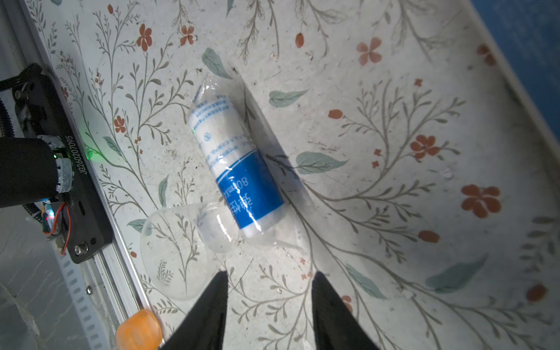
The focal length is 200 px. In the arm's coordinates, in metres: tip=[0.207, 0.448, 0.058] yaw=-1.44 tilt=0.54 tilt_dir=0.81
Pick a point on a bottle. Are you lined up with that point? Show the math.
Bottle: at (236, 163)
Spot straight below the gripper: (291, 243)
Gap right in the image ≈ -0.025 m
Gap up in the image ≈ 0.053 m
Image right, in the arm's axes = (cos(yaw), sin(yaw)) = (cos(-1.44), sin(-1.44)) = (0.130, -0.991)
Image up, in the arm's axes = (-sin(yaw), cos(yaw)) = (0.991, 0.130)
Move = gap right · image right + gap up · image up = -0.025 · (0.130, -0.991) + 0.053 · (0.991, 0.130) = (0.049, 0.032) m
New position = tip + move = (0.207, 0.448) + (0.049, 0.032) = (0.256, 0.480) m
Distance to move = √(0.049² + 0.032²) = 0.059 m
Lined up (within 0.02 m)? 0.059 ≥ 0.02, so no
